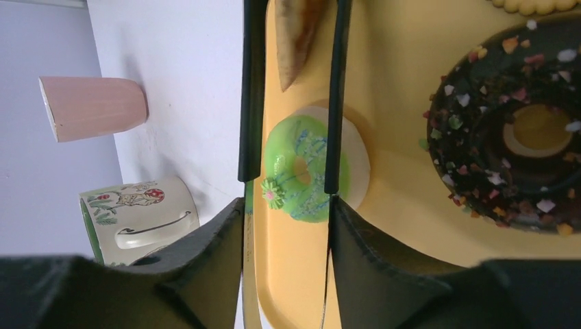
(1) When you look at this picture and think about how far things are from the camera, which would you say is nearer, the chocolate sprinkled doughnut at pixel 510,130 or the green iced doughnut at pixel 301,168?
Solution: Looks like the chocolate sprinkled doughnut.
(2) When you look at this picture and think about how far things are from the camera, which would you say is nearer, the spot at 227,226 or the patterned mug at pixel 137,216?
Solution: Looks like the spot at 227,226.
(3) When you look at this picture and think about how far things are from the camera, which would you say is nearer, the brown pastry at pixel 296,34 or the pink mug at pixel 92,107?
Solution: Looks like the brown pastry.
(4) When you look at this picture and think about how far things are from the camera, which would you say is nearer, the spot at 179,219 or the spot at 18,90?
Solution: Looks like the spot at 179,219.
